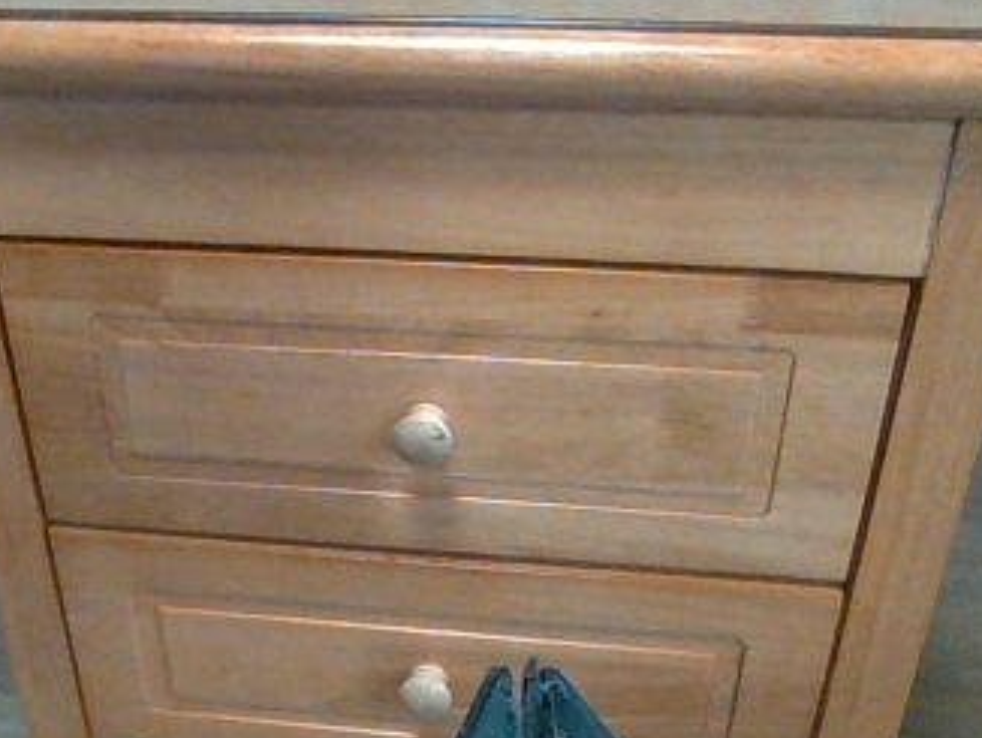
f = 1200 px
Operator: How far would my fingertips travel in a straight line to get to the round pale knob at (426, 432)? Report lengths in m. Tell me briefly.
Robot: Close to 0.402 metres.
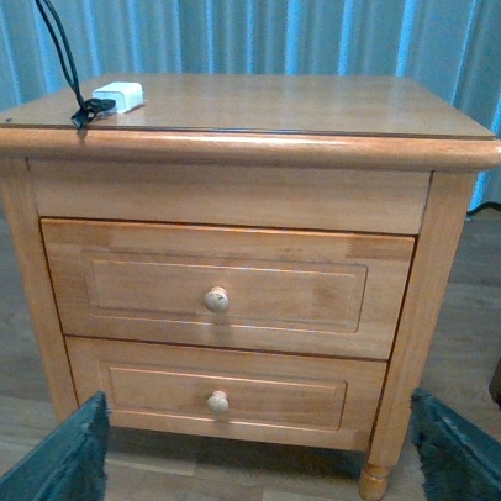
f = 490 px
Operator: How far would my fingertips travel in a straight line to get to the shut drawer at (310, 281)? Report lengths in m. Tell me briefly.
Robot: Close to 0.411 metres.
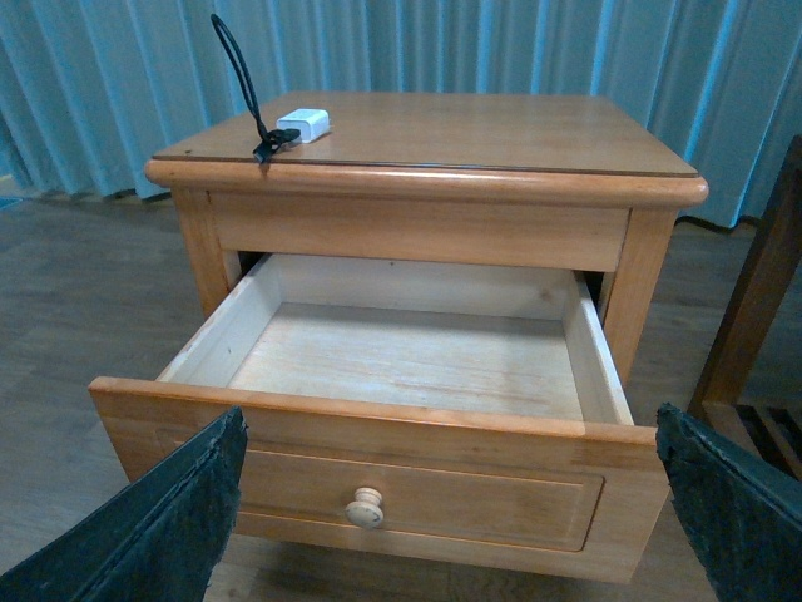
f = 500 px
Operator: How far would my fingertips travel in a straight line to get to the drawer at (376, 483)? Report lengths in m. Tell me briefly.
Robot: Close to 0.248 metres.
